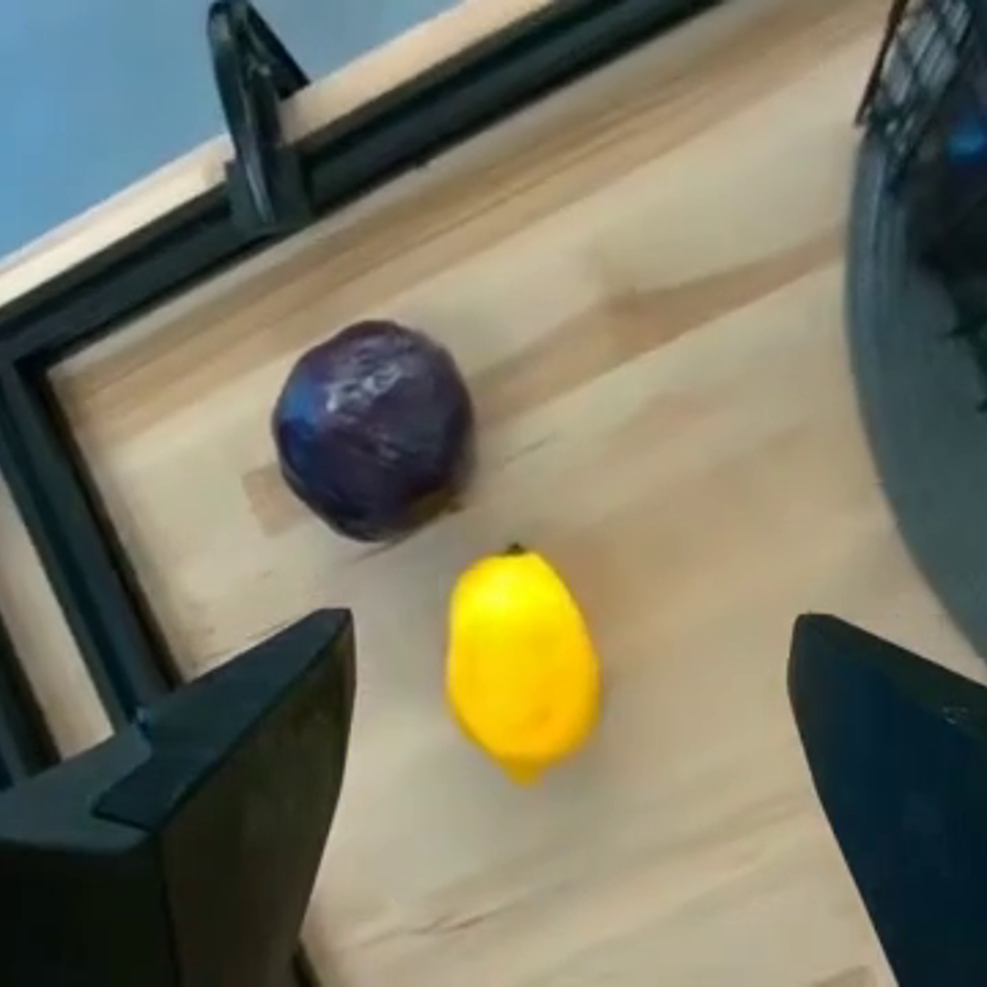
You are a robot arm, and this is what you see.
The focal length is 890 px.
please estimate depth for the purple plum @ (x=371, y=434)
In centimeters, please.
25.9 centimeters.
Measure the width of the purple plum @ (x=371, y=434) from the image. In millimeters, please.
62 millimeters.
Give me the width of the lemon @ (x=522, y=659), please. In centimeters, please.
4.7 centimeters.
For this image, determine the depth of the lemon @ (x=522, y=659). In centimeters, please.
26.3 centimeters.
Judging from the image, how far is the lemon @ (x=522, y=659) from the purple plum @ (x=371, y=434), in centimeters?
7.9 centimeters.
